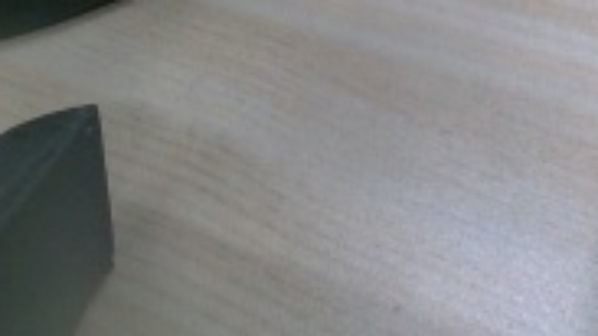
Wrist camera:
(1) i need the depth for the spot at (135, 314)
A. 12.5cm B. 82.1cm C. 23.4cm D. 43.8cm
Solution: A
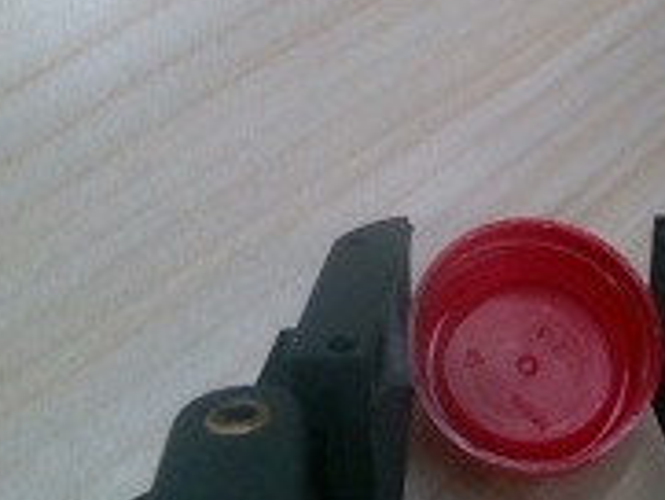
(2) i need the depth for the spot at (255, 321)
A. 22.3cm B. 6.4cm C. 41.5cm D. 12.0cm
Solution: D
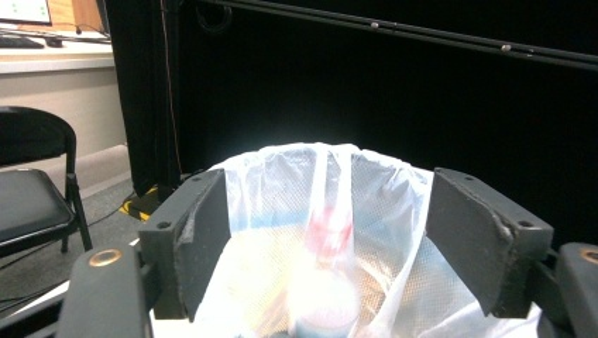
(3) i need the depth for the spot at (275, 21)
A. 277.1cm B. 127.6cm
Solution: B
